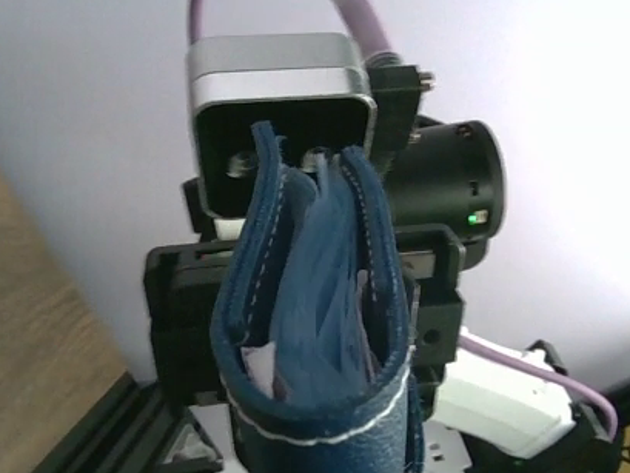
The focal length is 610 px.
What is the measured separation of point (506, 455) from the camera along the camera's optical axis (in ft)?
1.378

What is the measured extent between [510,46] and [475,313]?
291 mm

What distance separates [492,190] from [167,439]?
56.6 centimetres

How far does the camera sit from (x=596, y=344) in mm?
693

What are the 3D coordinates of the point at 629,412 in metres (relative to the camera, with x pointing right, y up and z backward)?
(0.383, -0.213, -0.703)

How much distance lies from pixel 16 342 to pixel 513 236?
1.711 ft

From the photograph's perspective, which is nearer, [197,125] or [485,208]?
[197,125]

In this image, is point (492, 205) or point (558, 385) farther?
point (558, 385)

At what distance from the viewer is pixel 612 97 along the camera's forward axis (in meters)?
0.628

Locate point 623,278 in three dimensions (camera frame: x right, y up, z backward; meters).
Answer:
(0.351, -0.047, -0.672)

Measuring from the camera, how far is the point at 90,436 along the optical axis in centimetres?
58.7

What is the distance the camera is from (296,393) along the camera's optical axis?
61mm

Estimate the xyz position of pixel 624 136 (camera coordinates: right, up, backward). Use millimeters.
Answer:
(328, 106, -636)

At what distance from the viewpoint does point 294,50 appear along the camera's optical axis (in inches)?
5.76

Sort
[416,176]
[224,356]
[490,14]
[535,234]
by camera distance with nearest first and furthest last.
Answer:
1. [224,356]
2. [416,176]
3. [490,14]
4. [535,234]

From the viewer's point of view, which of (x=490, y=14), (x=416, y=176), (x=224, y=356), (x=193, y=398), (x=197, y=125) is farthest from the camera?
(x=490, y=14)

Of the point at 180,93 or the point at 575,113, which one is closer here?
the point at 575,113

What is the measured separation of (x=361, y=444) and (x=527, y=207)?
64.7 centimetres

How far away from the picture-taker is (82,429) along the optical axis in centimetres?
58.2

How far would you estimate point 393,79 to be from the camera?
0.147 metres

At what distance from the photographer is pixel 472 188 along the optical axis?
261 millimetres

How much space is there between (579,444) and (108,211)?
0.572 metres

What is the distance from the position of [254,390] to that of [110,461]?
0.600m
